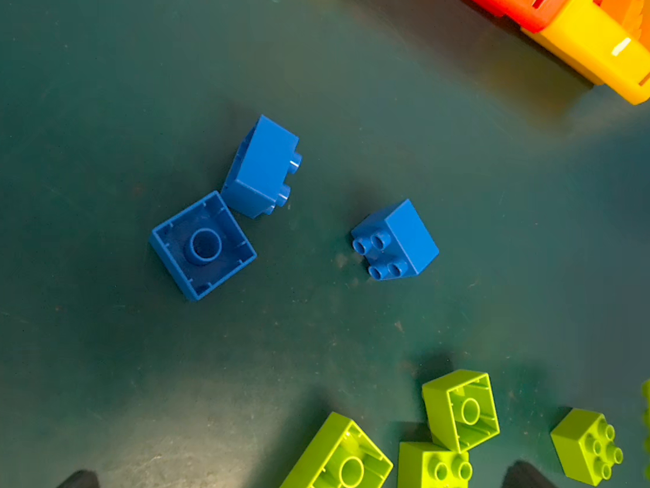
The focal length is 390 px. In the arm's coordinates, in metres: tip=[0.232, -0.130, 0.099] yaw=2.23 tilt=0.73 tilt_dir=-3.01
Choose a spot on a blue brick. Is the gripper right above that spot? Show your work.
Blue brick: pixel (199, 242)
Spot straight below the gripper: (207, 404)
Error right in the image ≈ -0.009 m
Error up in the image ≈ 0.065 m
Image right, in the arm's axes = (cos(yaw), sin(yaw)) = (cos(2.23), sin(2.23)) = (-0.612, 0.790)
Image up, in the arm's axes = (-sin(yaw), cos(yaw)) = (-0.790, -0.612)
Move = error right × image right + error up × image up = -0.009 × (-0.612, 0.790) + 0.065 × (-0.790, -0.612) = (-0.046, -0.047) m
Target = tip + move = (0.232, -0.130) + (-0.046, -0.047) = (0.186, -0.177) m
Length of the move = √((-0.046)² + (-0.047)²) = 0.066 m
Lined up (within 0.02 m)? 0.066 ≥ 0.02, so no
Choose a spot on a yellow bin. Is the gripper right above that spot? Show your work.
Yellow bin: pixel (629, 54)
Spot straight below the gripper: (207, 404)
Error right in the image ≈ 0.278 m
Error up in the image ≈ 0.206 m
Image right, in the arm's axes = (cos(yaw), sin(yaw)) = (cos(2.23), sin(2.23)) = (-0.612, 0.790)
Image up, in the arm's axes = (-sin(yaw), cos(yaw)) = (-0.790, -0.612)
Move = error right × image right + error up × image up = 0.278 × (-0.612, 0.790) + 0.206 × (-0.790, -0.612) = (-0.333, 0.094) m
Target = tip + move = (0.232, -0.130) + (-0.333, 0.094) = (-0.101, -0.036) m
Length of the move = √((-0.333)² + 0.094²) = 0.346 m
Lined up (within 0.02 m)? 0.346 ≥ 0.02, so no
